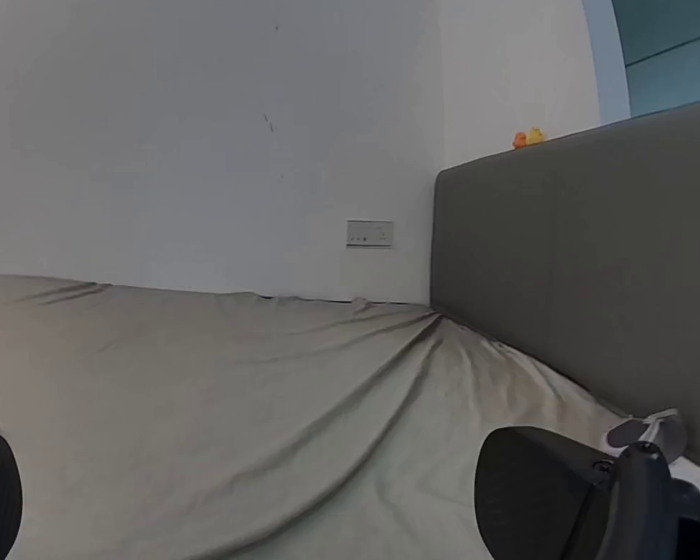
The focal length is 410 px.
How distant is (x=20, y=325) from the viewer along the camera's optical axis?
75.4 centimetres

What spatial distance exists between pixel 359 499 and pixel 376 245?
3.824 feet

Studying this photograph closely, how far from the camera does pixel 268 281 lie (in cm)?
146.3

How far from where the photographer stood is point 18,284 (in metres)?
1.108

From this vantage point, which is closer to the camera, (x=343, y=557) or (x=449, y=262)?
(x=343, y=557)

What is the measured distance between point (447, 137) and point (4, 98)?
182.3 centimetres

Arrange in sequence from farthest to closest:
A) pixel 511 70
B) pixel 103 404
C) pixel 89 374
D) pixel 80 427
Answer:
pixel 511 70 → pixel 89 374 → pixel 103 404 → pixel 80 427

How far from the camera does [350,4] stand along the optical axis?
1.365 m

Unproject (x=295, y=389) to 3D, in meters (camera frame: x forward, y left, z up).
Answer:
(0.697, 0.090, -0.193)

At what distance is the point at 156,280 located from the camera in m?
1.380

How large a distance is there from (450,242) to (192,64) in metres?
1.137

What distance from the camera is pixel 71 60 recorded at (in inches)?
45.78

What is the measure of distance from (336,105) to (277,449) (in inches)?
49.63

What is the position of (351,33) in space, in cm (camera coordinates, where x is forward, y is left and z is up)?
(138.3, -4.9, 94.3)

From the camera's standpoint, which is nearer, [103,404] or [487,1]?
[103,404]

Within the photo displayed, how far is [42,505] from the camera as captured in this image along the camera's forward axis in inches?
11.24

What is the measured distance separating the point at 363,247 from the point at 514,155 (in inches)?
27.05

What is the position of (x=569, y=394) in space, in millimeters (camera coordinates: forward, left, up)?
(705, -429, -221)

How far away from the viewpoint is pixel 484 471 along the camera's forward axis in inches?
3.70

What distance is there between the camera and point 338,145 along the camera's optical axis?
143.6 centimetres

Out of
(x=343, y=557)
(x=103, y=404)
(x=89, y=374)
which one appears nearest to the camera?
(x=343, y=557)

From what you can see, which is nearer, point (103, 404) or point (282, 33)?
point (103, 404)

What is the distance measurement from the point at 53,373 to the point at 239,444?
1.270 feet
